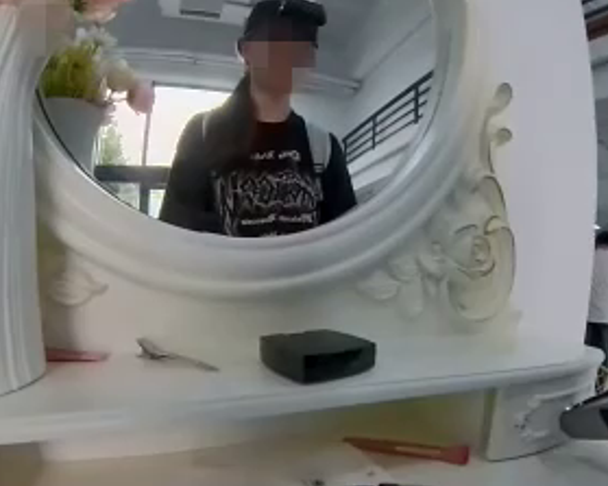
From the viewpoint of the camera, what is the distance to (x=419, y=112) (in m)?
0.362

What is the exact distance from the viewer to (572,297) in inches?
17.76

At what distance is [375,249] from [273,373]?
0.504ft

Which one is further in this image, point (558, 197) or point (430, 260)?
point (558, 197)

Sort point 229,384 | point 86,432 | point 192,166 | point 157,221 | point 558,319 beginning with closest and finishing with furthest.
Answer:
point 86,432 → point 229,384 → point 157,221 → point 192,166 → point 558,319

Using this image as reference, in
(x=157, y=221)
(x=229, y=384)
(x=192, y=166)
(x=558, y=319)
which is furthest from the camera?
(x=558, y=319)

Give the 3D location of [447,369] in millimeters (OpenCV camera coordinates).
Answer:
(107, 92, 216)

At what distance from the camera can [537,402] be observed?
0.220 meters

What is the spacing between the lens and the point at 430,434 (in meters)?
0.255

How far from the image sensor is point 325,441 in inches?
10.25

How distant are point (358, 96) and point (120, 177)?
0.246 m

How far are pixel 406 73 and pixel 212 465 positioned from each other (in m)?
0.448

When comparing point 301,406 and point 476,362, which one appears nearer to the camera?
point 301,406

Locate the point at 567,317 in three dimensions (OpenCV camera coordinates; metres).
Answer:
(0.452, 0.106, 0.445)

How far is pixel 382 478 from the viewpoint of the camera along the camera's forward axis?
0.649 ft

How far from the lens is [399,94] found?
370 mm

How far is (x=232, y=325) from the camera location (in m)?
0.279

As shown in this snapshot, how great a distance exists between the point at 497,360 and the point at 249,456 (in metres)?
0.233

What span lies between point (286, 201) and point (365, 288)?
0.366 feet

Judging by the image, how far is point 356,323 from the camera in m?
0.312

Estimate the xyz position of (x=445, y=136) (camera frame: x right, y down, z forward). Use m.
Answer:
(0.144, -0.120, 0.336)

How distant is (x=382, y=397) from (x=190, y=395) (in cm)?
11.7

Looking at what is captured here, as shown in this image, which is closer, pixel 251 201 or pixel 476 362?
pixel 476 362
